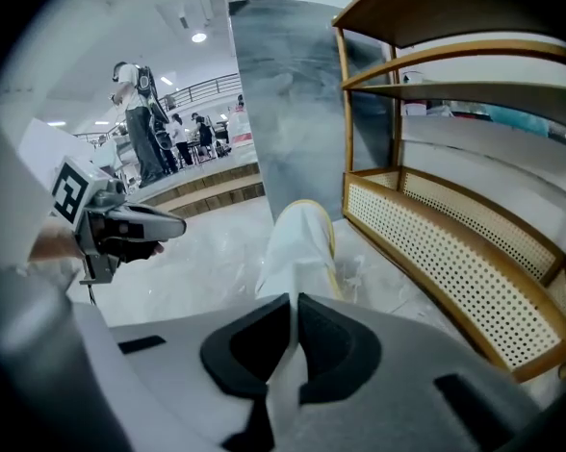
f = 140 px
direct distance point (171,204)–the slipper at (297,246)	1251 mm.
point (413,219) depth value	224 mm.
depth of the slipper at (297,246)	160 mm.
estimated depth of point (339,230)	505 mm.
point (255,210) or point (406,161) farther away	Point (255,210).
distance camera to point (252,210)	808 mm.
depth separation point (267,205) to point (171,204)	172 mm.
